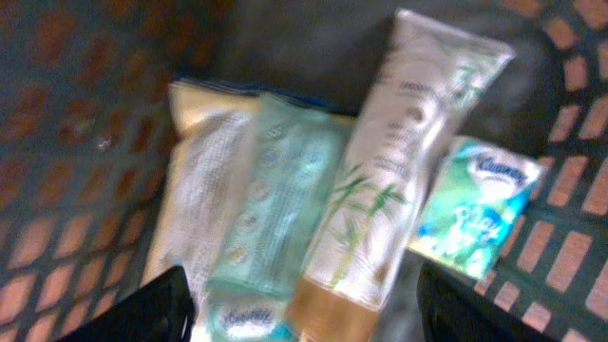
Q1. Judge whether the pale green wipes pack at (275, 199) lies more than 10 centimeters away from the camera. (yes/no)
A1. Yes

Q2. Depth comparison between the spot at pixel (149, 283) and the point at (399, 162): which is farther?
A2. The point at (399, 162)

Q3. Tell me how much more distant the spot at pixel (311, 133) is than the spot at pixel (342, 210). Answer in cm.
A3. About 3.2 centimeters

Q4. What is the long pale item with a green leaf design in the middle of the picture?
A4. It is a long, soft-looking packet, mostly white with a tan end.

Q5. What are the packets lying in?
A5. A dark basket with holes

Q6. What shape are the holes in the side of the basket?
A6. The holes are roughly rectangular with rounded corners.

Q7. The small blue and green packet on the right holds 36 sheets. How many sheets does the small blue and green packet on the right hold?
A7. 36 sheets

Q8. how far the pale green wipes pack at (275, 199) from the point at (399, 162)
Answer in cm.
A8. About 7.9 centimeters

